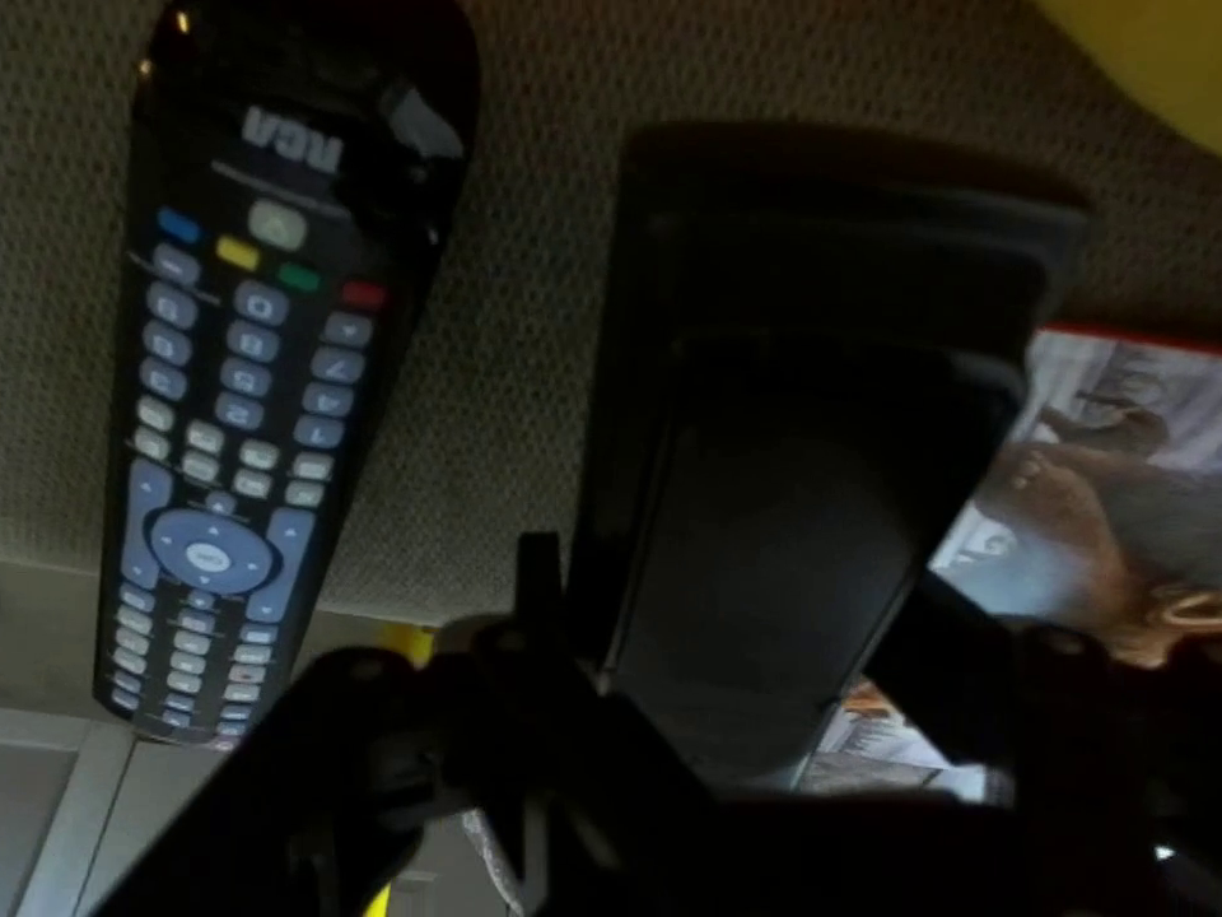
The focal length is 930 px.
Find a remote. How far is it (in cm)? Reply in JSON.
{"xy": [307, 97], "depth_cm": 12.9}
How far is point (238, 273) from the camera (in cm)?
14.3
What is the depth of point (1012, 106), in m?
0.161
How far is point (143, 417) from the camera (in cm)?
16.8
